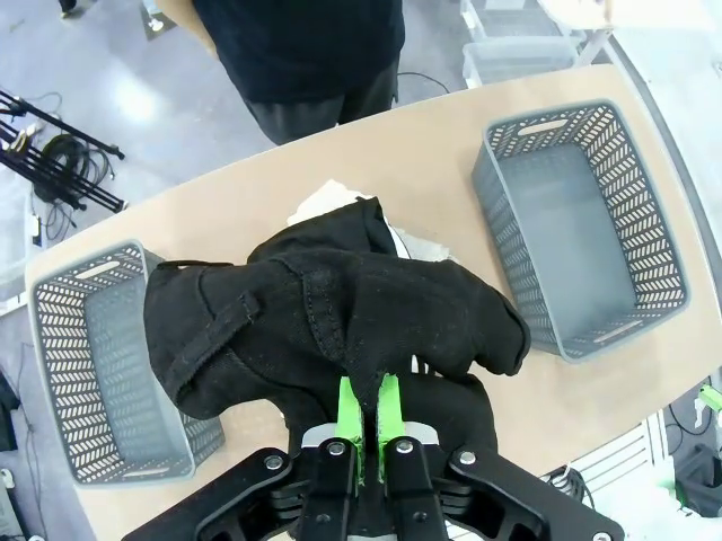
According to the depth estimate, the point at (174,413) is 1.8ft from the camera.
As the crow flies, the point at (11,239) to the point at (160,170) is 2.9ft.
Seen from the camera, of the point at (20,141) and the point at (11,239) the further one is the point at (11,239).
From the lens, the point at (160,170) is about 5.2ft away.
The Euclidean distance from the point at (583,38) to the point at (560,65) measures 0.8ft.
